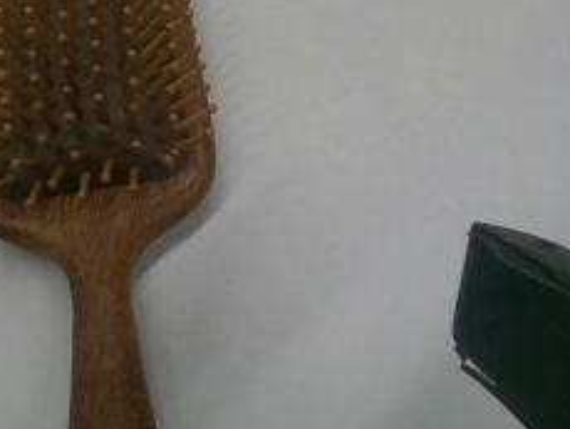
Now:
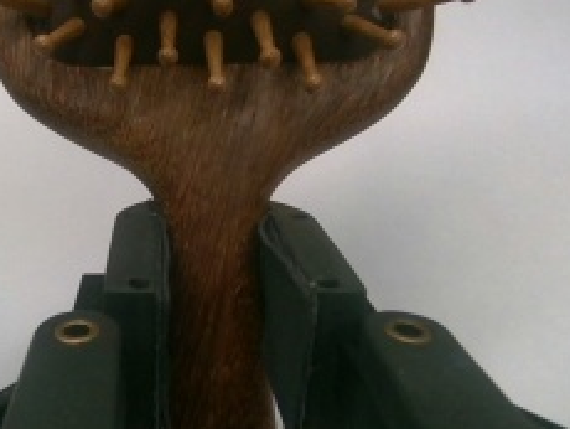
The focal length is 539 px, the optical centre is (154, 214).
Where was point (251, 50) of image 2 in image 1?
moved
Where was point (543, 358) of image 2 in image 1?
[338, 139]
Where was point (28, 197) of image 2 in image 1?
out of view
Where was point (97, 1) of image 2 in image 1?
moved
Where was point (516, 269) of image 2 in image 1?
[328, 55]
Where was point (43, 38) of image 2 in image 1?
moved
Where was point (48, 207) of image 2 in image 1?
out of view
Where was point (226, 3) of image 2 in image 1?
moved
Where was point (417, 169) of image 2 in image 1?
out of view
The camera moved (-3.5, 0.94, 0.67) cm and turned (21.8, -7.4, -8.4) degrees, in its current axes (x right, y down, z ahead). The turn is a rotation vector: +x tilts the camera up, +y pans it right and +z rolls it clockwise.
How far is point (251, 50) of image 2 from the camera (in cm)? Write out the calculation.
Match in image 1: it moved, so can't triangulate
Estimated depth ≈ 7.7 cm
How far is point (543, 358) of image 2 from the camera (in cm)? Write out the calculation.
Match in image 1: (338, 139)
Lens distortion: small
With the camera's turn undone = (338, 139) rotated by (-21.8, 7.4, 8.4) degrees = (422, 385)
Disparity in x = 422 − 543 = -121 px
Pixels from centre = 422 − 154 = 268 px
Depth = (focal length × move right − pixels from centre × move ahead) / disparity = (539 × (-3.5) − 268 × 0.67) / (-121) = (-1886.5 − 179.56) / (-121) = -2066.06 / (-121) = 17.1 cm
